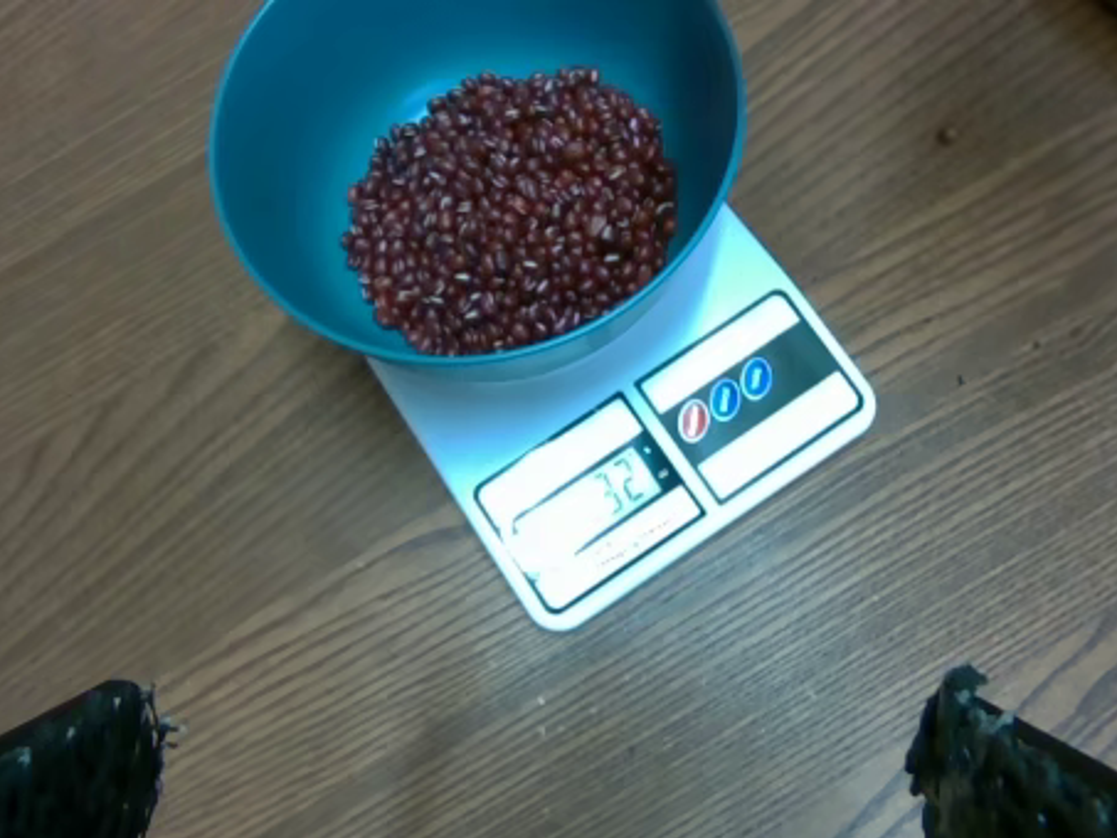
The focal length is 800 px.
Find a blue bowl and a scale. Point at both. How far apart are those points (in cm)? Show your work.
Blue bowl: pixel (339, 65), depth ≈ 29.3 cm
Scale: pixel (602, 457), depth ≈ 29.9 cm
Offset across the image ≈ 17.4 cm
Depth offset = 29.9 − 29.3 = 0.6 cm
Distance = √(offset across the image² + depth offset²) = √(17.4² + 0.6²) = 17.4 cm
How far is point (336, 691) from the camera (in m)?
0.306
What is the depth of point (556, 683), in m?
0.298
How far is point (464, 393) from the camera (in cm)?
30.8
